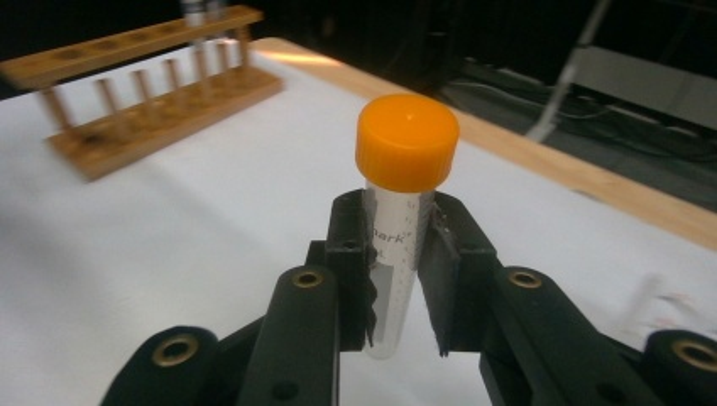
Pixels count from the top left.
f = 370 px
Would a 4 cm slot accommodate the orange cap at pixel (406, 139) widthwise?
yes

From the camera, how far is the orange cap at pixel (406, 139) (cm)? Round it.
6

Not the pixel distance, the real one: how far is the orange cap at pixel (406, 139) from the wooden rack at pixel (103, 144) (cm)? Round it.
37

